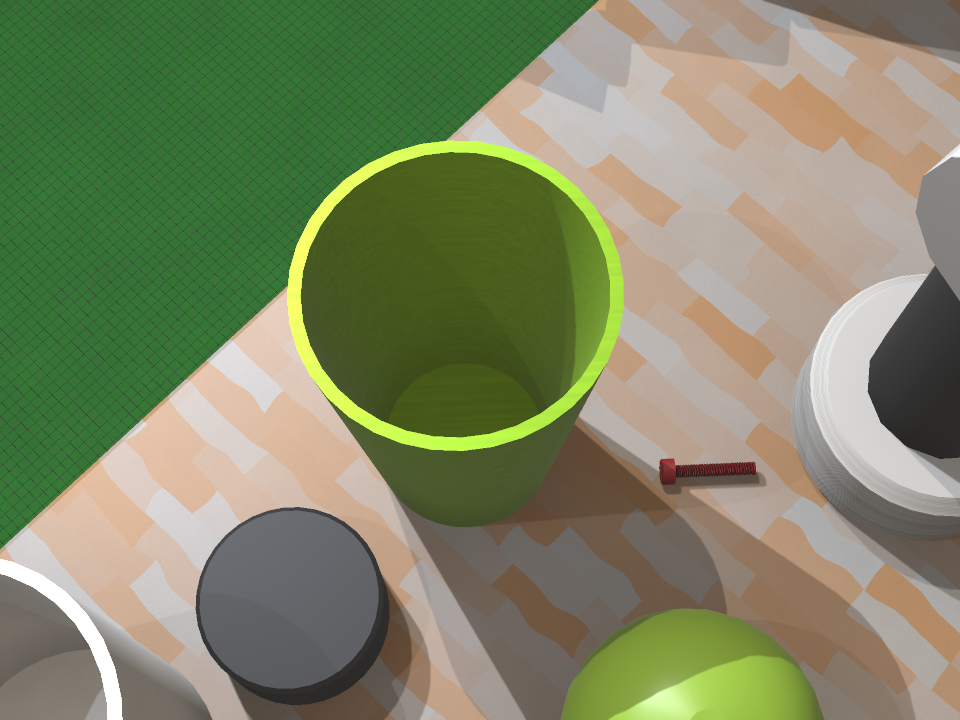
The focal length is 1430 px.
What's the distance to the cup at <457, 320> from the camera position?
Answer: 15.8 inches.
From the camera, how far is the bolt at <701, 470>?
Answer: 16.3 inches.
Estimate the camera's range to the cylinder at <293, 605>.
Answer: 15.0 inches.
